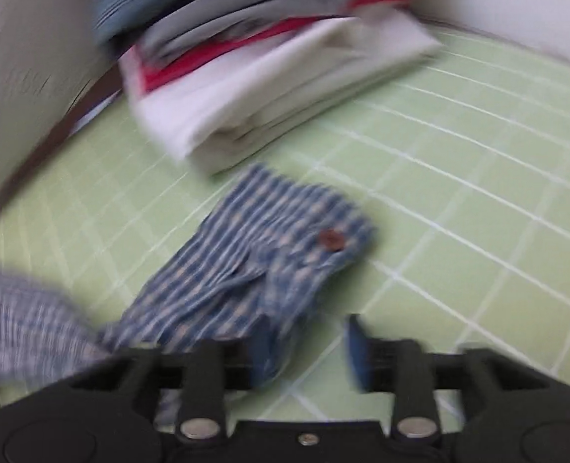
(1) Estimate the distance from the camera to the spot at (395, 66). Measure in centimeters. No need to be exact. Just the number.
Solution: 28
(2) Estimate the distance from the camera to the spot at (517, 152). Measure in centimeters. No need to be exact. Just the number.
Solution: 20
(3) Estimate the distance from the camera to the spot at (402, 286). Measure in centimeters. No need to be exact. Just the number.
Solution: 17
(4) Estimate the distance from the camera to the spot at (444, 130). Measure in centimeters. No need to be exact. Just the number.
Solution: 23
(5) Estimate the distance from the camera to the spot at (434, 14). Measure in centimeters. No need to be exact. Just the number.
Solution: 34
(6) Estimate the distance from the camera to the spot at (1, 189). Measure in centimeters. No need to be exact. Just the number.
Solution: 39
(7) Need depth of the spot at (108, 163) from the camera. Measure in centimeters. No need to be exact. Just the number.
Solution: 35
